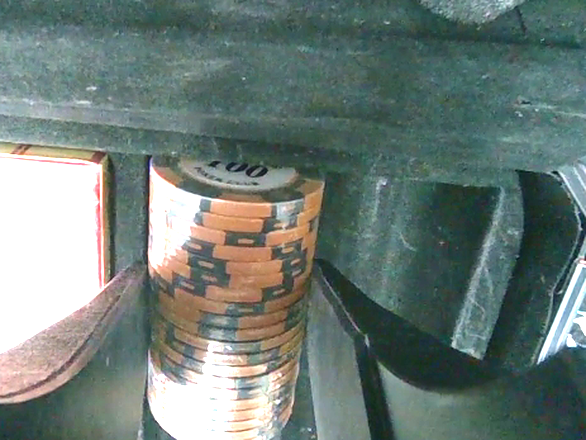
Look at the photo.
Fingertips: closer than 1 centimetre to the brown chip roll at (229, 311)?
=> No
